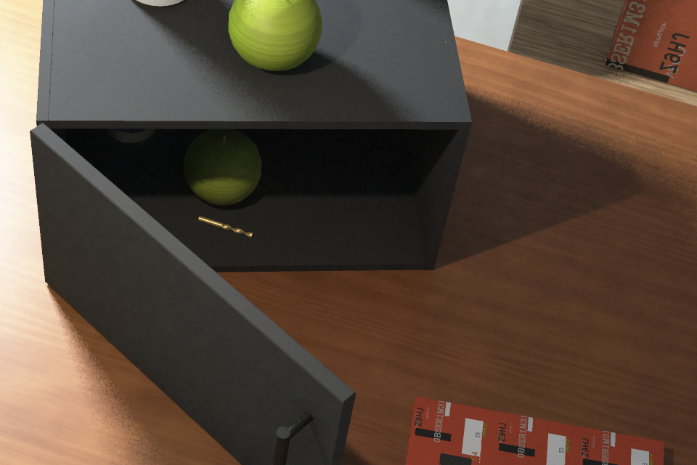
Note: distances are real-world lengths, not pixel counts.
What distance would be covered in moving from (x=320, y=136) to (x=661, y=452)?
0.483 metres

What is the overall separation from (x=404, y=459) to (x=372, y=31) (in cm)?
39.3

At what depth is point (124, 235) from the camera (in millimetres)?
1158

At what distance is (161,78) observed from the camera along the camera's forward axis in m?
1.232

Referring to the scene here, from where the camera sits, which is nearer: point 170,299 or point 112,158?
point 170,299

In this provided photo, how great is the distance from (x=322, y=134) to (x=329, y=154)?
0.028 metres

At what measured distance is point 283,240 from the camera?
1399 millimetres

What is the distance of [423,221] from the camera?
4.618 feet

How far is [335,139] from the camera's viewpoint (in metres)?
1.491

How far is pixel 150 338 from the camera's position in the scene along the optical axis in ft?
4.062

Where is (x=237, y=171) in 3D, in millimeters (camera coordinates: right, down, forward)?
(-109, -60, 1369)

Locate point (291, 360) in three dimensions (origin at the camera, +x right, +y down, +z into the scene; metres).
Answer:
(-0.043, 0.097, 1.067)

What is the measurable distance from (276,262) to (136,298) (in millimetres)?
203

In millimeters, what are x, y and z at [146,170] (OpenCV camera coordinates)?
(-207, -63, 1436)

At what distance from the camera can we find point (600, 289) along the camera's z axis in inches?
55.74

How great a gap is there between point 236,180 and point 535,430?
14.71 inches

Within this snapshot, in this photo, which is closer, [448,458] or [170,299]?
[170,299]

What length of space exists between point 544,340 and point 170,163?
1.376 ft

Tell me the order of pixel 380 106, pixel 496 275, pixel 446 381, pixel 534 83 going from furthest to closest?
1. pixel 534 83
2. pixel 496 275
3. pixel 446 381
4. pixel 380 106

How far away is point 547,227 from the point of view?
4.789 feet

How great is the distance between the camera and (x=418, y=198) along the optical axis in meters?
1.433

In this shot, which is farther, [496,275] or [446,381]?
[496,275]

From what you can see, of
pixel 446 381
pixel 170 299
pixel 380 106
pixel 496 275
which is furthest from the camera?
pixel 496 275
